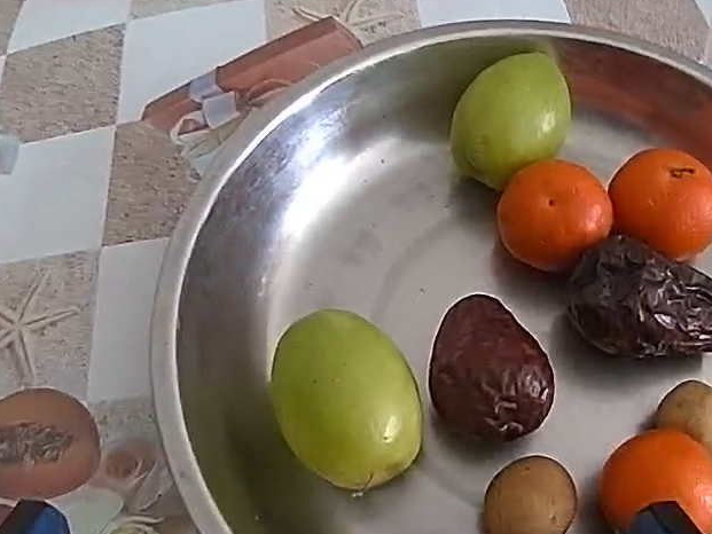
how wide the green fruit at (343, 385) is, in centimetres? Round it. Return JSON.
Answer:
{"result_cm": 4}
How far do you reckon the metal bowl at (336, 199) is from the green fruit at (343, 385), in centimetres? Round it. Return JSON.
Answer:
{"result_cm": 8}
